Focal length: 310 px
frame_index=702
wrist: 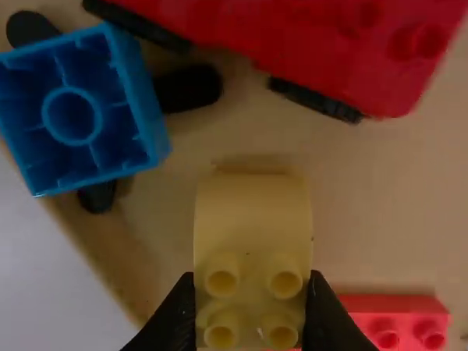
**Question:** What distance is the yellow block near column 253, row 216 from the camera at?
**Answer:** 8.0 centimeters

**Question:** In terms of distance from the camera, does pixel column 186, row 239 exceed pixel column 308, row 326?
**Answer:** yep

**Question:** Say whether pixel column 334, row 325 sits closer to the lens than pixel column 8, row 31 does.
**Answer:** yep

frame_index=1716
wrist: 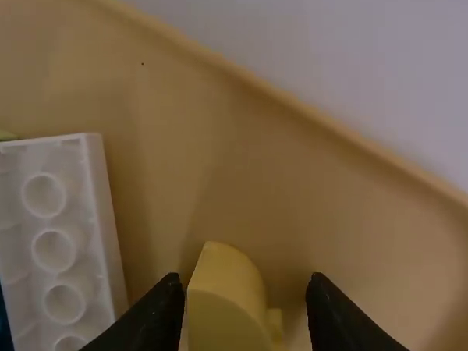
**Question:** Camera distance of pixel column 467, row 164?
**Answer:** 8.8 centimeters

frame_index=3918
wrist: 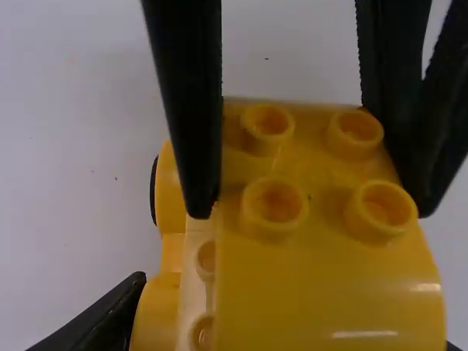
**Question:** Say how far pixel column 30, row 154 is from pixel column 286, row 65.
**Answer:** 13.2 centimeters

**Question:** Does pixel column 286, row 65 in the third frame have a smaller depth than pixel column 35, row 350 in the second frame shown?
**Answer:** nope

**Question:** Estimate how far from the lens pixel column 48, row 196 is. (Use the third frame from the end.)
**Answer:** 9.3 centimeters

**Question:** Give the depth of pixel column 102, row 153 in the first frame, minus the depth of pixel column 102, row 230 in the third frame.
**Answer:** -4.3 centimeters

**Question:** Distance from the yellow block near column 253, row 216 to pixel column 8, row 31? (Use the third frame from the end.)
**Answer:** 8.5 centimeters

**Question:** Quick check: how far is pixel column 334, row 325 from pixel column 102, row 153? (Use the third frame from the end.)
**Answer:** 6.5 centimeters

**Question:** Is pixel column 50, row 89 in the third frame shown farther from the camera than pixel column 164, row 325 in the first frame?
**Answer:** yep

